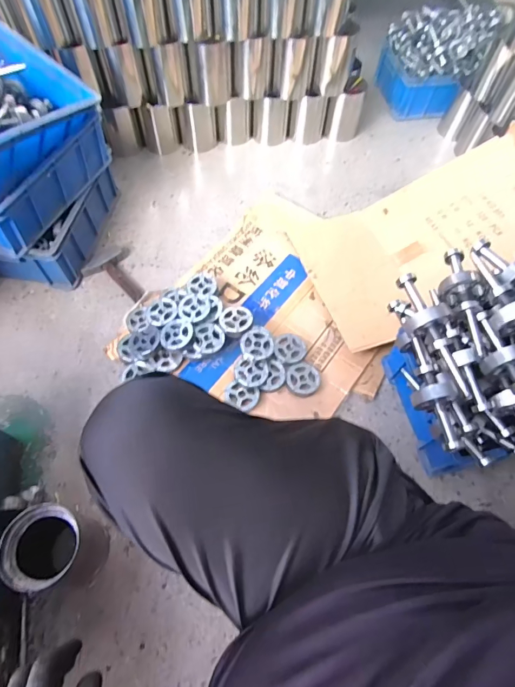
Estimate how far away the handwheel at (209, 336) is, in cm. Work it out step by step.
Endpoints: (208, 322), (208, 355)
Physical size: about 7.8 cm
Size in pixels = 355 - 322 = 33 px
Focal length: about 400 px
Distance from the camera = focal length * physical size / size in pixels = 400 * 7.8 / 33 = 94.5 cm
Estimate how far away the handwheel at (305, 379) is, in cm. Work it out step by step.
Endpoints: (304, 361), (304, 397)
Physical size: about 8.3 cm
Size in pixels = 397 - 361 = 36 px
Distance from the camera = focal length * physical size / size in pixels = 400 * 8.3 / 36 = 92.2 cm
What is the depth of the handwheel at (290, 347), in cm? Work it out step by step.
Endpoints: (274, 349), (307, 349)
Physical size: about 7.8 cm
Size in pixels = 307 - 274 = 33 px
Distance from the camera = focal length * physical size / size in pixels = 400 * 7.8 / 33 = 94.5 cm
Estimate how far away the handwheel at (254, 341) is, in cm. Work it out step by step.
Endpoints: (257, 325), (257, 360)
Physical size: about 8.2 cm
Size in pixels = 360 - 325 = 35 px
Distance from the camera = focal length * physical size / size in pixels = 400 * 8.2 / 35 = 93.7 cm
